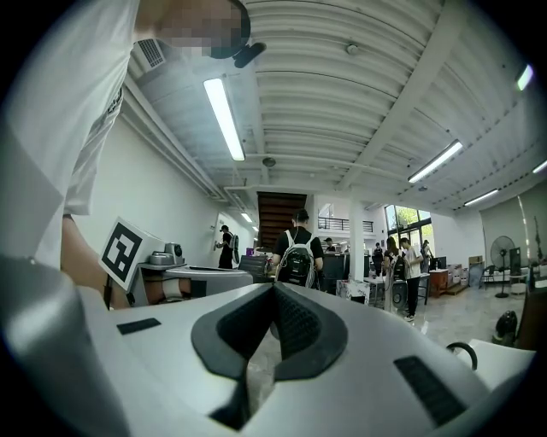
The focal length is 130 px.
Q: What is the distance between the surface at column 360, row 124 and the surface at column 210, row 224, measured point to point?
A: 3.92 metres
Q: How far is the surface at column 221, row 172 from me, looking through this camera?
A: 2.76 metres
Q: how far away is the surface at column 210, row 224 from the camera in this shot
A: 3.45 metres
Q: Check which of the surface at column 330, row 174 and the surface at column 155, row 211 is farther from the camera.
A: the surface at column 330, row 174
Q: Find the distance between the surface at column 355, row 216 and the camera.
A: 2.53 metres
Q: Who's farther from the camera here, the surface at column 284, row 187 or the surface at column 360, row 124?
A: the surface at column 284, row 187
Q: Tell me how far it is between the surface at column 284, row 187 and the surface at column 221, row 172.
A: 1.47 metres
